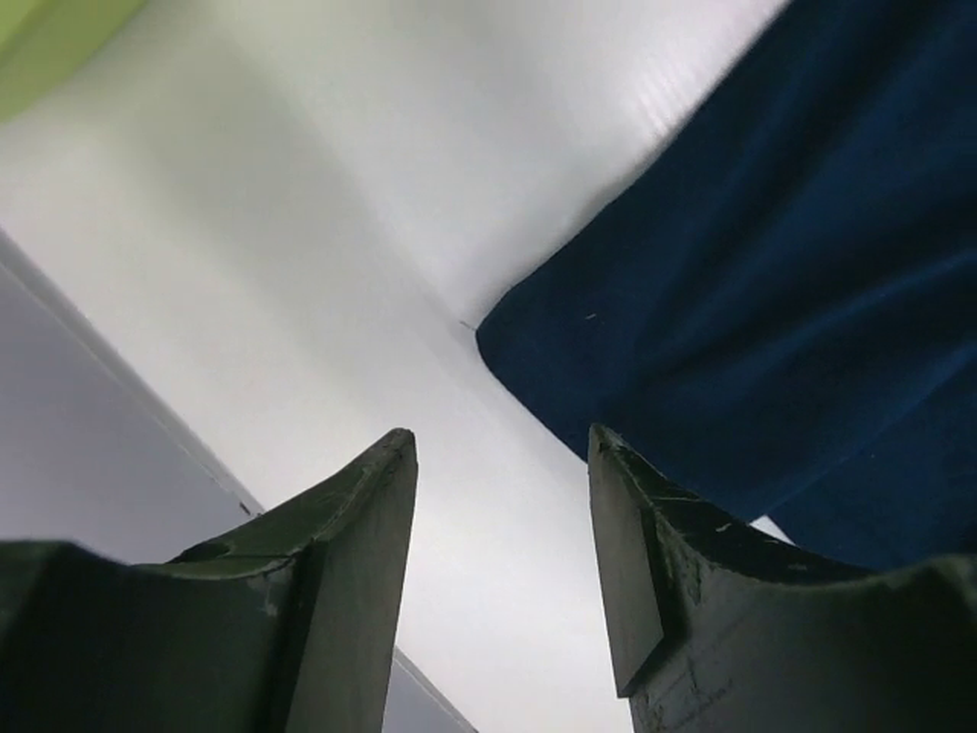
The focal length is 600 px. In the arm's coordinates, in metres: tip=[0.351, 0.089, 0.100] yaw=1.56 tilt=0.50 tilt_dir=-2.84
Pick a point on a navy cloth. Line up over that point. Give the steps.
Navy cloth: pixel (760, 313)
Where the gripper would land: (539, 335)
Error right in the image ~ 0.076 m
Error up in the image ~ 0.011 m
Image right, in the arm's axes = (cos(yaw), sin(yaw)) = (cos(1.56), sin(1.56)) = (0.011, 1.000)
Image up, in the arm's axes = (-sin(yaw), cos(yaw)) = (-1.000, 0.011)
Move = error right * image right + error up * image up = 0.076 * (0.011, 1.000) + 0.011 * (-1.000, 0.011) = (-0.010, 0.076) m
New position = tip + move = (0.351, 0.089) + (-0.010, 0.076) = (0.341, 0.165) m
Length of the move = sqrt((-0.010)**2 + 0.076**2) = 0.077 m
Lined up already (within 0.02 m)? 0.077 >= 0.02, so no
